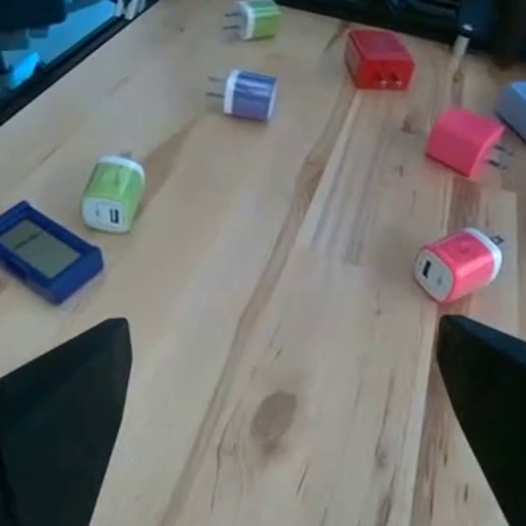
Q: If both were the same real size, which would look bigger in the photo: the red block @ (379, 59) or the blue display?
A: The blue display
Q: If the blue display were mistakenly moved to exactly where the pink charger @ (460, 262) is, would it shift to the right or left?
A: Right
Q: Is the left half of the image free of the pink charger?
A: Yes
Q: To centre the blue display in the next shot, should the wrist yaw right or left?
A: Left
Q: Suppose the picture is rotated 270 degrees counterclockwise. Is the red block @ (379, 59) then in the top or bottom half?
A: Bottom
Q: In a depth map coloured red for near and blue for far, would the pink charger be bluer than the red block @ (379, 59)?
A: No
